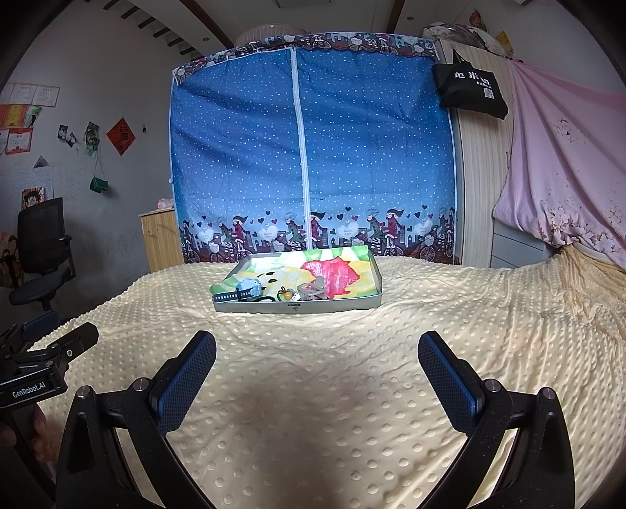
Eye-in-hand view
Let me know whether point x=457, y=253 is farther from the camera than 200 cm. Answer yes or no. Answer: no
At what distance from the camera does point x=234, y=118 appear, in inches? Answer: It's 40.3 in away.
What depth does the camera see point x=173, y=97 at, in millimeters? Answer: It's about 1012 mm away.
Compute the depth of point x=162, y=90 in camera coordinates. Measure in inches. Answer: 78.8 in or so.
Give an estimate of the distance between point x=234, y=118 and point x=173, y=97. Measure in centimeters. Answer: roughly 52.0 cm
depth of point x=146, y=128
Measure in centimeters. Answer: It's roughly 194.5 cm from the lens.
